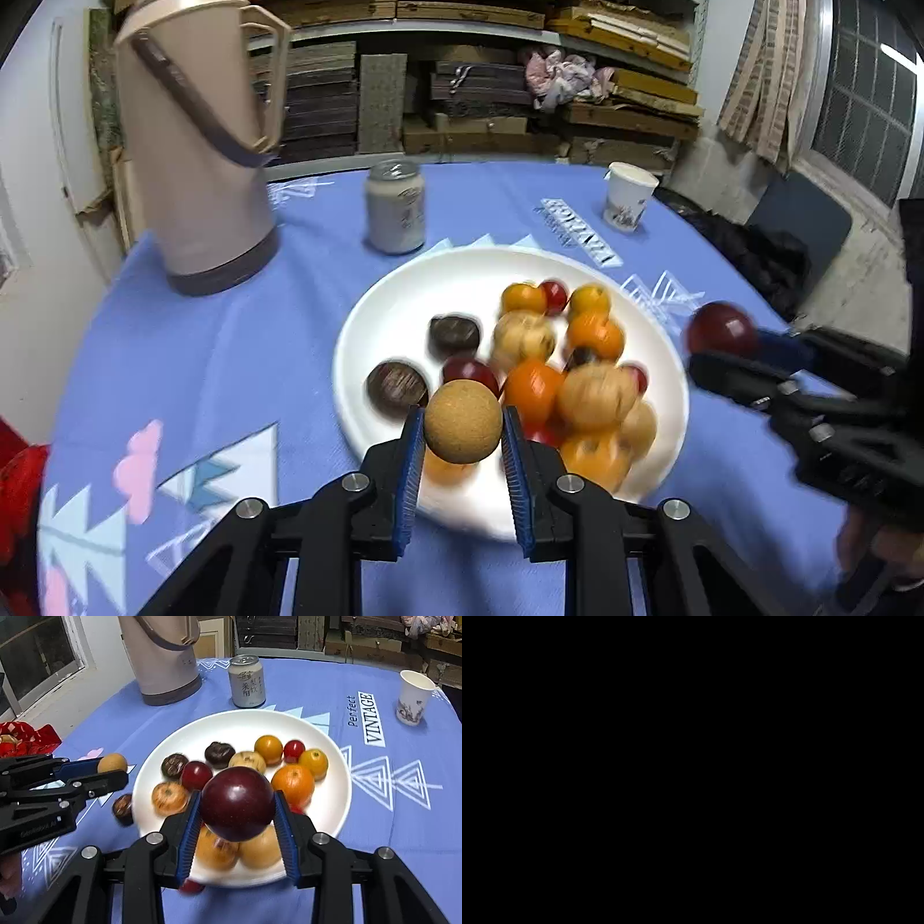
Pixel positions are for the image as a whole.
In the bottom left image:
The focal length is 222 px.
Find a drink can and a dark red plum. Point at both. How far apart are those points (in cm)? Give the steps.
Drink can: at (248, 682), depth: about 38.2 cm
Dark red plum: at (238, 804), depth: about 10.1 cm
Difference in the image plane: about 13.7 cm
Depth difference = 38.2 - 10.1 = 28.1 cm
Distance = sqrt(difference in the image plane^2 + depth difference^2) = sqrt(13.7^2 + 28.1^2) = 31.3 cm
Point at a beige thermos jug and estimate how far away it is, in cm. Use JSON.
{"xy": [157, 638], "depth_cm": 37.5}
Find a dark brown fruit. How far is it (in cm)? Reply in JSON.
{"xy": [122, 809], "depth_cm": 24.6}
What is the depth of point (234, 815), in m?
0.100
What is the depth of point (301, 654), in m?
1.257
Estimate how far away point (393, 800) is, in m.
0.219
